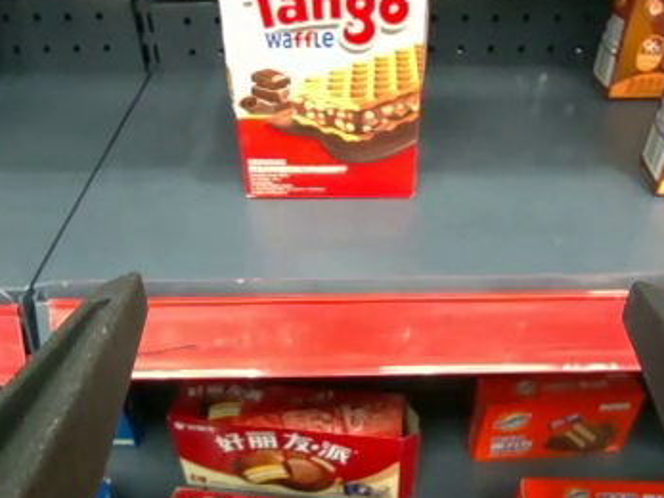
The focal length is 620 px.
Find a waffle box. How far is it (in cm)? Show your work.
Location: (324, 77)
Opposite edges: (230, 85), (421, 85)
Apparent size = 421 − 230 = 191 px
Real size ≈ 10.8 cm
Depth = focal length × real size ÷ apparent size = 620 × 10.8 ÷ 191 = 35.1 cm
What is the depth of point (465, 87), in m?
0.51
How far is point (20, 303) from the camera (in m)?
0.34
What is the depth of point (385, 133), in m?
0.37
